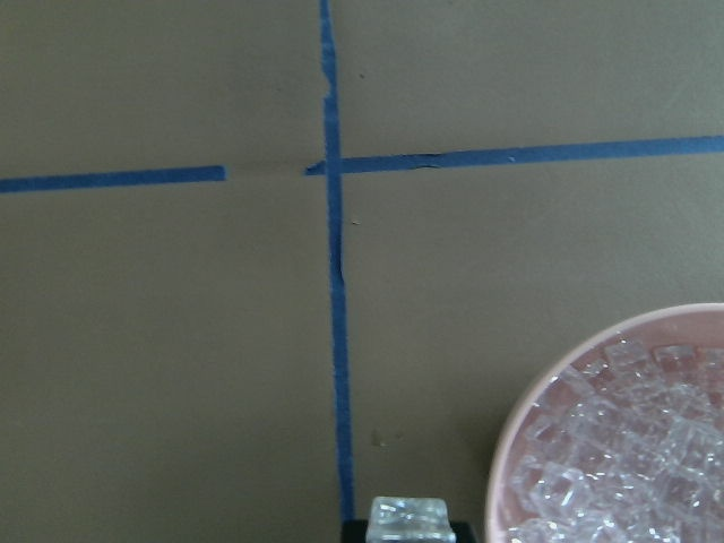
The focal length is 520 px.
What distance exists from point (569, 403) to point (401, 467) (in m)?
0.11

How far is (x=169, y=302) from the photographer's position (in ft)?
1.14

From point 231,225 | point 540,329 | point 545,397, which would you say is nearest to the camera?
point 545,397

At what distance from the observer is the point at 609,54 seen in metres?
0.33

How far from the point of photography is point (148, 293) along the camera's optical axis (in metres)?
0.35

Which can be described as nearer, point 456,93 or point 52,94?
point 456,93

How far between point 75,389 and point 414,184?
264 mm

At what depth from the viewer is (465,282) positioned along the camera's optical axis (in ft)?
1.08

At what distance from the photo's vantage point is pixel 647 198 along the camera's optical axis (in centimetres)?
32.2

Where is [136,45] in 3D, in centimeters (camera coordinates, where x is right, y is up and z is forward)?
(-15.5, 15.3, 35.6)

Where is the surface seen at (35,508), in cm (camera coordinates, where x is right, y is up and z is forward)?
(-22.0, -16.1, 35.0)

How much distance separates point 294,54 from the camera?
1.134 feet

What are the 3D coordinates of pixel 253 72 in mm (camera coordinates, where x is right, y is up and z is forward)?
(-73, 131, 348)

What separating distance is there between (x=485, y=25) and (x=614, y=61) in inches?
3.29

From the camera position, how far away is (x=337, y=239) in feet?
1.11

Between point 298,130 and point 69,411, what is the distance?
9.53 inches

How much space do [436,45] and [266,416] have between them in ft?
0.86

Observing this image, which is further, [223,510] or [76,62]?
[76,62]

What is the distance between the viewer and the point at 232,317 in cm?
34.3

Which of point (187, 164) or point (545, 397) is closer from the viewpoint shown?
point (545, 397)

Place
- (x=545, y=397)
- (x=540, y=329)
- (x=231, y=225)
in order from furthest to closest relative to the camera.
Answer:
(x=231, y=225)
(x=540, y=329)
(x=545, y=397)

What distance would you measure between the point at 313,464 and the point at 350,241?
0.475 ft

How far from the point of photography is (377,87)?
0.34 meters
